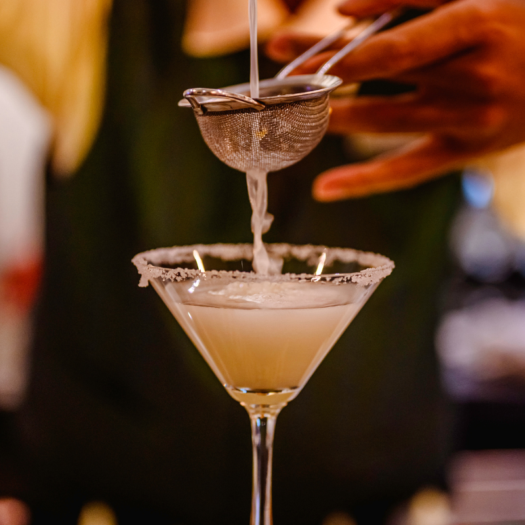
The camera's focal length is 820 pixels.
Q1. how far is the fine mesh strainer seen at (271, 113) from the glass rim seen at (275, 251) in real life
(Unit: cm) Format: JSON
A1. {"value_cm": 8.4}

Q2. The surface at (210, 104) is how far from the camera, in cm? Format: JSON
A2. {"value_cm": 35.4}

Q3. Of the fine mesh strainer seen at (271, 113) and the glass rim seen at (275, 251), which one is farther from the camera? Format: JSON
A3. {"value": "glass rim"}

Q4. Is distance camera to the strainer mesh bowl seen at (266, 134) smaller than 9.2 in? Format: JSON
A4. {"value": false}

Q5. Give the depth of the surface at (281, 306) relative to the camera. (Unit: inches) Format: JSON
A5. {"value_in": 13.6}

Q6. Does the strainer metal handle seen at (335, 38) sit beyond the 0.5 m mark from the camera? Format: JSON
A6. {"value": false}

